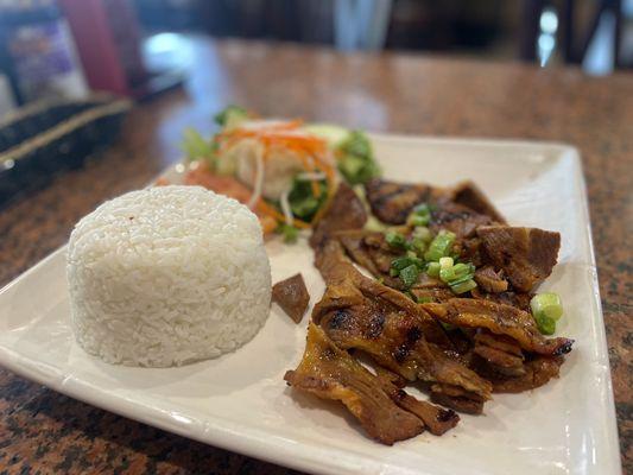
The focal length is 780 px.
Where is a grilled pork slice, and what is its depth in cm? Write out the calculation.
Location: (386, 327)
Edge pixels: (317, 265), (483, 400)
Apparent size = sqrt((483 - 317)^2 + (400 - 265)^2) = 214 px
Real size ≈ 10.0 cm
Distance = focal length * real size / apparent size = 780 * 10.0 / 214 = 36.4 cm
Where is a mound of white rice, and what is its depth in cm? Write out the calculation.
Location: (166, 277)
Edge pixels: (71, 293), (266, 260)
Apparent size = sqrt((266 - 71)^2 + (293 - 260)^2) = 198 px
Real size ≈ 9.5 cm
Distance = focal length * real size / apparent size = 780 * 9.5 / 198 = 37.4 cm
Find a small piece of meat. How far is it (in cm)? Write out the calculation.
Location: (499, 323)
Edge pixels: (421, 304), (570, 347)
Apparent size = sqrt((570 - 421)^2 + (347 - 304)^2) = 155 px
Real size ≈ 7.1 cm
Distance = focal length * real size / apparent size = 780 * 7.1 / 155 = 35.7 cm
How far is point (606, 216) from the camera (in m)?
0.512
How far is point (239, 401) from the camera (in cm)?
35.1
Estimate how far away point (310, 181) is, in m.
0.524
